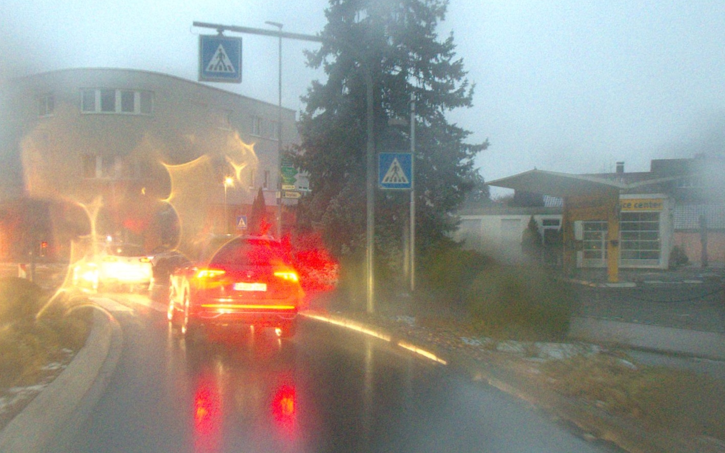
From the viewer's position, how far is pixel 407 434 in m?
17.9

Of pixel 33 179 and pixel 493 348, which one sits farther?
pixel 33 179

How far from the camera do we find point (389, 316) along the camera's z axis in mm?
17380

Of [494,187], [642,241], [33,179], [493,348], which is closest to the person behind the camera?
[493,348]

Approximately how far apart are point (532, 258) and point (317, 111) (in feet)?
71.2

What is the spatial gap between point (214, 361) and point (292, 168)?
1624 cm

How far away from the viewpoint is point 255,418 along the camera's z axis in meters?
12.3

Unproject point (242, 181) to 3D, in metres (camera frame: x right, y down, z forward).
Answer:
(-8.06, -2.90, 55.51)

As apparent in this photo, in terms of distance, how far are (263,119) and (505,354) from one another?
4863cm

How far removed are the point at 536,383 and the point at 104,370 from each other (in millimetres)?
4951

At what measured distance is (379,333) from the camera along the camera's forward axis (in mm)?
14493

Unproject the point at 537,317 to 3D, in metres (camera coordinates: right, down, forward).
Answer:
(3.02, 1.50, 14.39)

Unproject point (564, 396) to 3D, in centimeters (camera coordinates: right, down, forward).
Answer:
(197, 158, 808)

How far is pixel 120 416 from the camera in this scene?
23.7 ft

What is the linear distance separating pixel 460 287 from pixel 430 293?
2.47 m

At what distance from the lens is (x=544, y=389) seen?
8388 mm

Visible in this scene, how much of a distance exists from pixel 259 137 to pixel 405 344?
46.7 m

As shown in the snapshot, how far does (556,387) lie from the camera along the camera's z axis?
8.70 metres

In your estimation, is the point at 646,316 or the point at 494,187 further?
the point at 494,187

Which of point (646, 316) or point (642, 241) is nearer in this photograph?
point (646, 316)

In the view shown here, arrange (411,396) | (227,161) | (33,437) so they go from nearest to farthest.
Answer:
(33,437) < (411,396) < (227,161)

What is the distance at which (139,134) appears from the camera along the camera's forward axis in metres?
46.6

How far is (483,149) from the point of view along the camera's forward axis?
3076 centimetres
